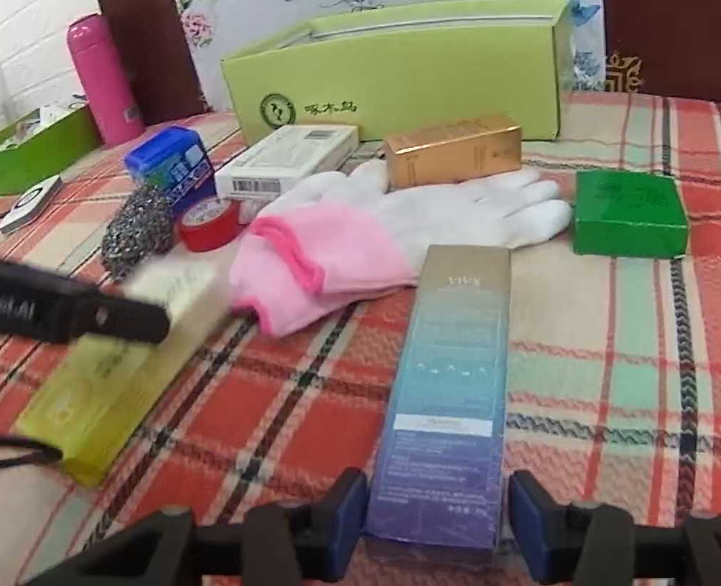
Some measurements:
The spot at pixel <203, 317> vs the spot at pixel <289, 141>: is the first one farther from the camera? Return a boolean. false
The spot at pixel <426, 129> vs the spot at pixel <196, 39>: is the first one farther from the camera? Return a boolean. false
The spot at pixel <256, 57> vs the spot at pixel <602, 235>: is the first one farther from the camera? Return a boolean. true
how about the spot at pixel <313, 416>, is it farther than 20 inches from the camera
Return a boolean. false
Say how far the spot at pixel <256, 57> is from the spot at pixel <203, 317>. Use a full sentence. The distance separating the spot at pixel <256, 57> and the spot at pixel <203, 317> is roughly 10 inches.
